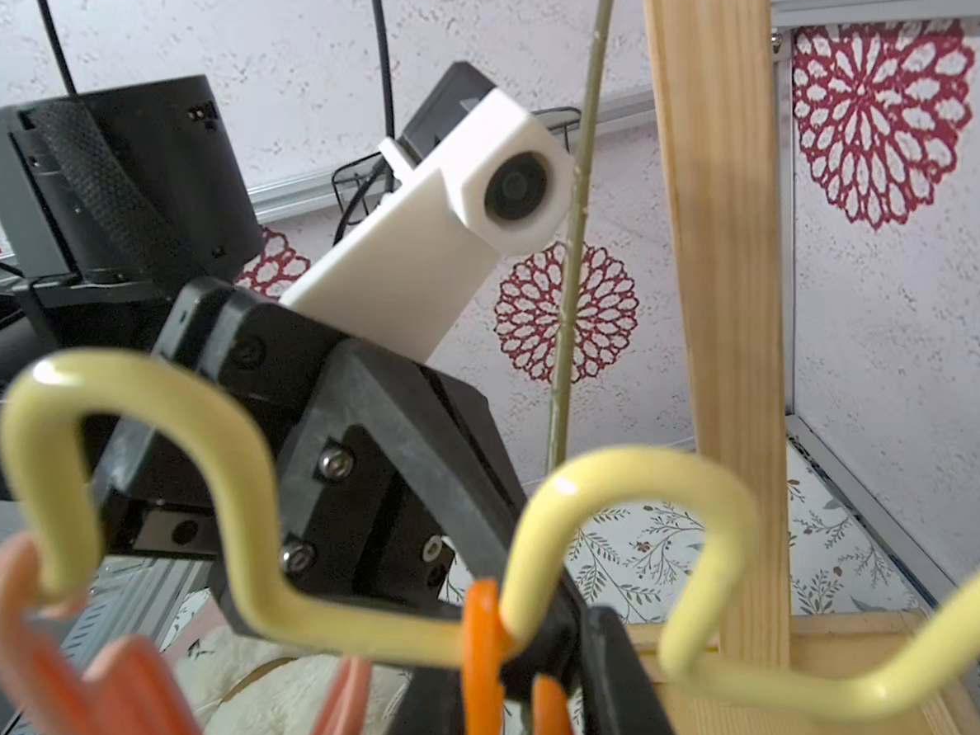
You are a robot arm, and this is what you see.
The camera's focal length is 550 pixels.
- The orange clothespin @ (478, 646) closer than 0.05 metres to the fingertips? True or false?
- true
